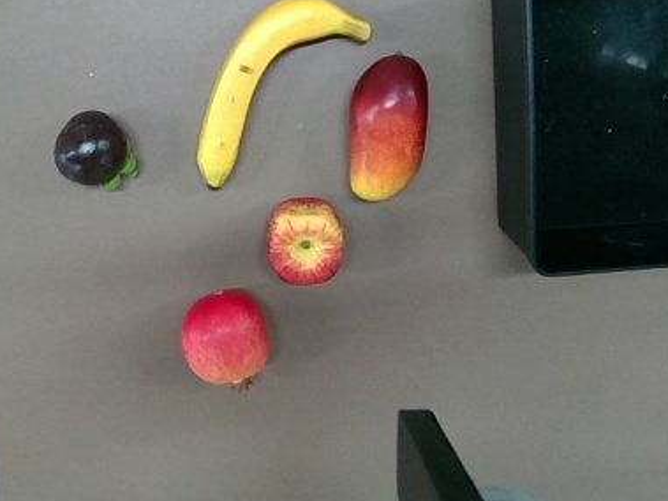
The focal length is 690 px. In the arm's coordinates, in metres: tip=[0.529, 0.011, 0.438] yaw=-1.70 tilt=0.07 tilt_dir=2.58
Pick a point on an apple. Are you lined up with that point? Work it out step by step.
Apple: at (307, 242)
Spot straight below the gripper: (246, 165)
Gap right in the picture ≈ 0.050 m
Gap up in the picture ≈ -0.055 m
Picture right, in the arm's axes = (cos(yaw), sin(yaw)) = (cos(-1.70), sin(-1.70)) = (-0.129, -0.992)
Picture up, in the arm's axes = (-sin(yaw), cos(yaw)) = (0.992, -0.129)
Move = gap right × picture right + gap up × picture up = 0.050 × (-0.129, -0.992) + (-0.055) × (0.992, -0.129) = (-0.061, -0.043) m
New position = tip + move = (0.529, 0.011) + (-0.061, -0.043) = (0.468, -0.032) m
Length of the move = √((-0.061)² + (-0.043)²) = 0.075 m
Lined up (within 0.02 m)? 0.075 ≥ 0.02, so no
